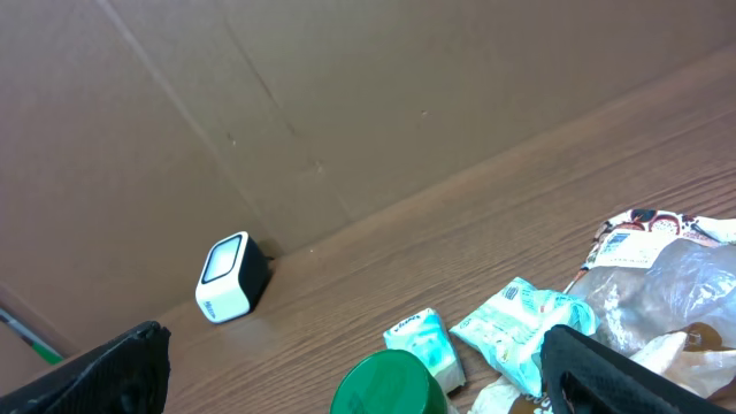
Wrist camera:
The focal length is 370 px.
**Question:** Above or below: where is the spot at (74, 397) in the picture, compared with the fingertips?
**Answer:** below

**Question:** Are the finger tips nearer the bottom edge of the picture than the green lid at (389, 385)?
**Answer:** no

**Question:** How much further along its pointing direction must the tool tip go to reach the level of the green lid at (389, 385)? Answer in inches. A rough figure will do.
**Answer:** 3 in

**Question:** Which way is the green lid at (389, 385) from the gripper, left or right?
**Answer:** right

